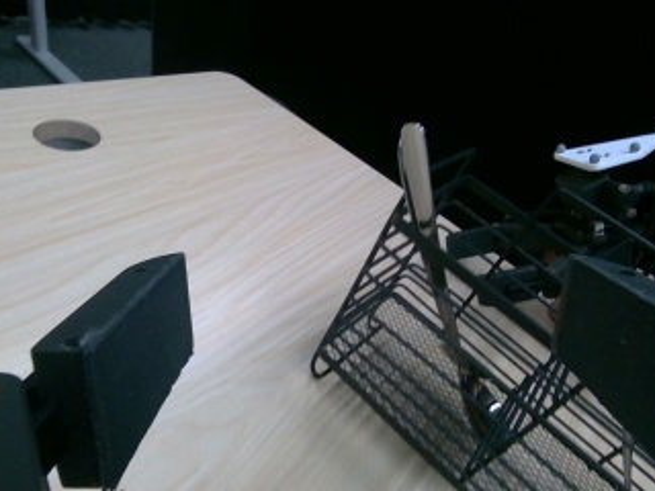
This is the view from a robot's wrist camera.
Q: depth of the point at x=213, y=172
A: Somewhere near 397 mm.
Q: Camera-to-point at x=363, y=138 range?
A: Roughly 1483 mm.
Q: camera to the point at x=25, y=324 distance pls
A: Roughly 239 mm.
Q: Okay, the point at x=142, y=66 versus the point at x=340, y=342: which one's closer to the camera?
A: The point at x=340, y=342 is closest.
